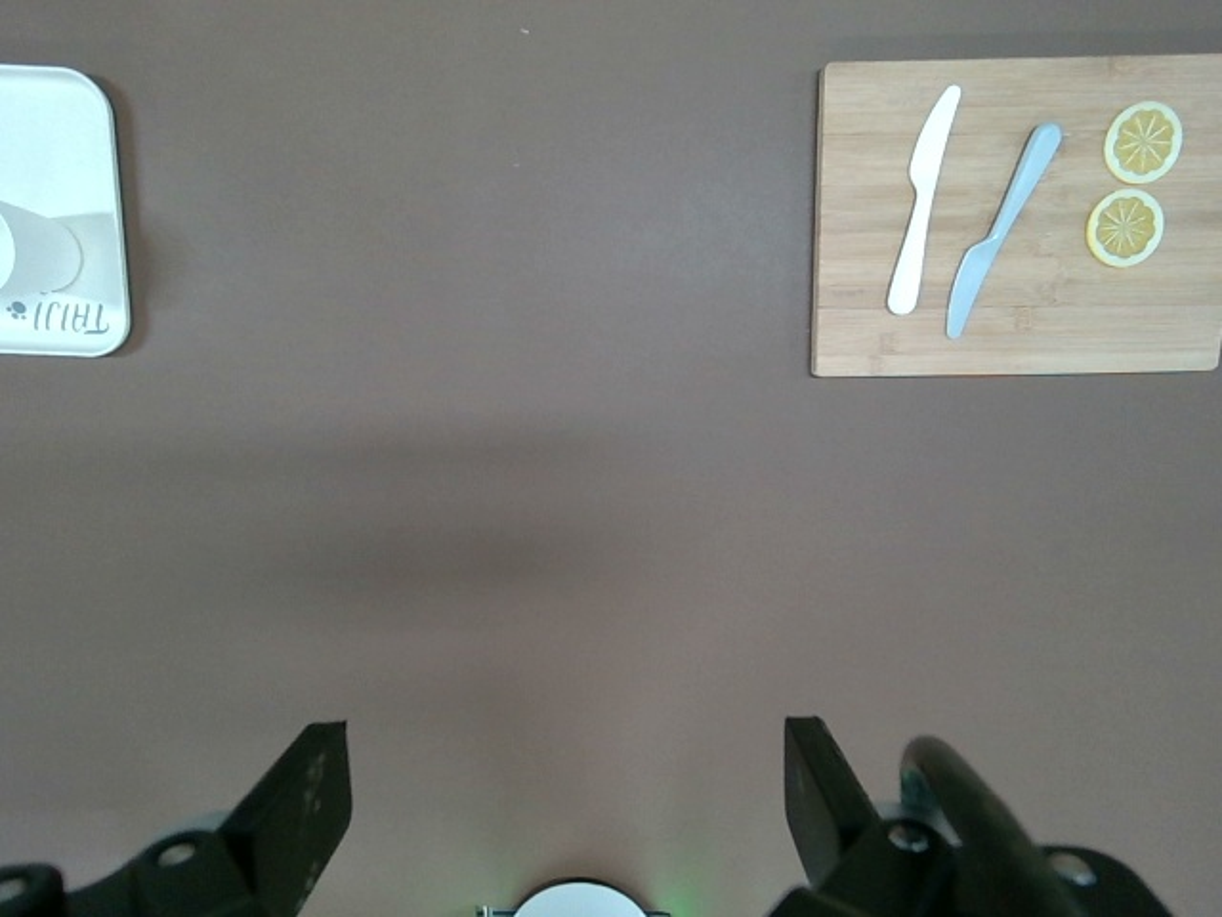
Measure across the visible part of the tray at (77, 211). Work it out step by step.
Physical span: about 22.0 cm
Edge pixels: (65, 69), (65, 356)
Span in pixels = 356 - 69 = 287 px
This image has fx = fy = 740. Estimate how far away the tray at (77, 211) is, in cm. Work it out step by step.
Depth = focal length * physical span / span in pixels = 740 * 22.0 / 287 = 56.7 cm
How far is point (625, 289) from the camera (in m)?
0.603
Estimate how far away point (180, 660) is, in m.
0.665
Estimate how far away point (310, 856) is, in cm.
13.0
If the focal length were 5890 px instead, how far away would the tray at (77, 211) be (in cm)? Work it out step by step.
Depth = focal length * physical span / span in pixels = 5890 * 22.0 / 287 = 451.5 cm
